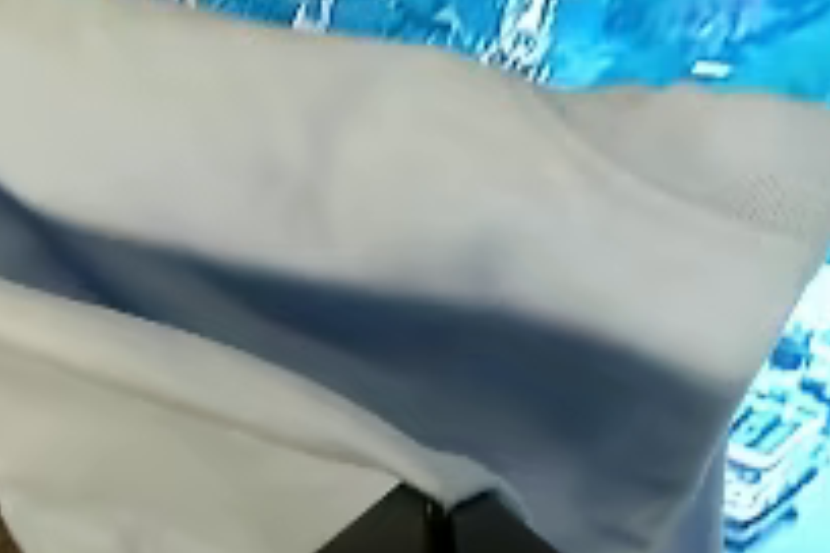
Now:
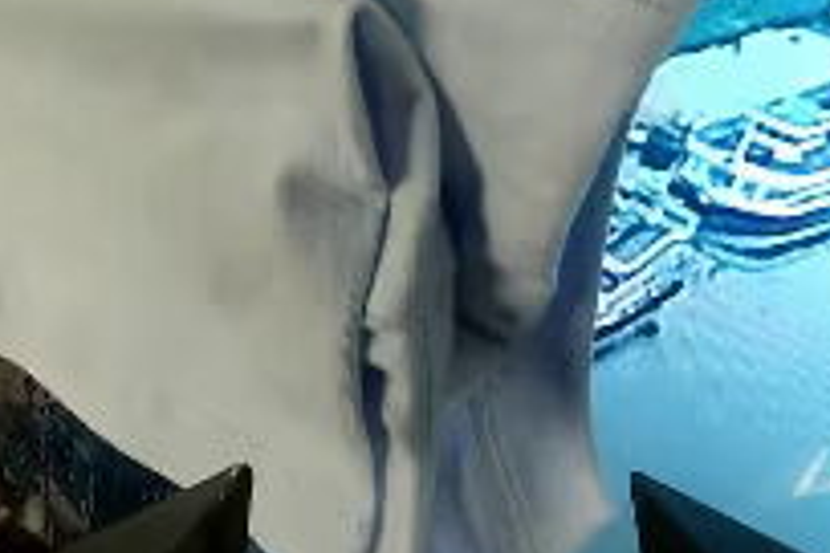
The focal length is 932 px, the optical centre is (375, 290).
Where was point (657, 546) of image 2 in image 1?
on the gripper
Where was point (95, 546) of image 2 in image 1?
on the gripper
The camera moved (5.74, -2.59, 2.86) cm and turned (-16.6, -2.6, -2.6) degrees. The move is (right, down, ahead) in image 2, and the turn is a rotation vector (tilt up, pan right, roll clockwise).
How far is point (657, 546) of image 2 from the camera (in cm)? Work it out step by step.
In image 1: it moves with the camera, so can't triangulate
Estimated depth ≈ 17.8 cm
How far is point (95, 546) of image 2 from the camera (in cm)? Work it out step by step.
In image 1: it moves with the camera, so can't triangulate
Estimated depth ≈ 14.7 cm
